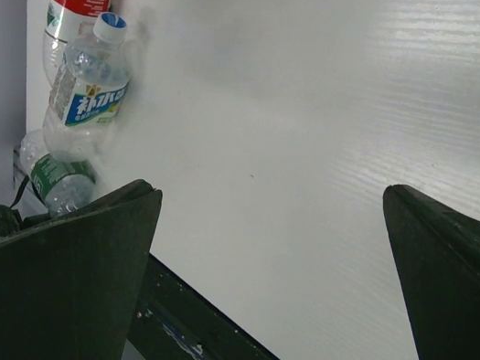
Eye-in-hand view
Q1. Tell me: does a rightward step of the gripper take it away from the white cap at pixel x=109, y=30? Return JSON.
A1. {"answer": true}

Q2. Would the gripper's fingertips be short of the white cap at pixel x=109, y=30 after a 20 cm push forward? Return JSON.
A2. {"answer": true}

